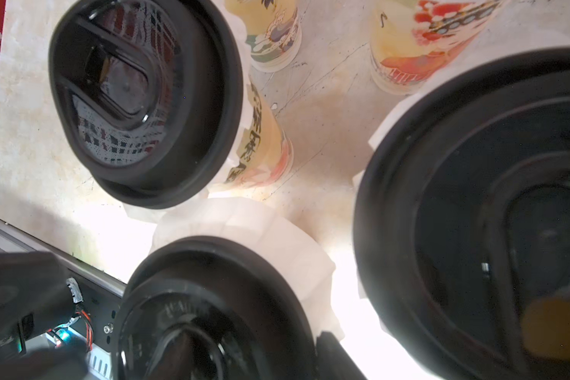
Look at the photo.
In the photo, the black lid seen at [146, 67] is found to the left of the gripper.
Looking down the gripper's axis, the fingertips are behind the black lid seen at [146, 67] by 4.7 cm.
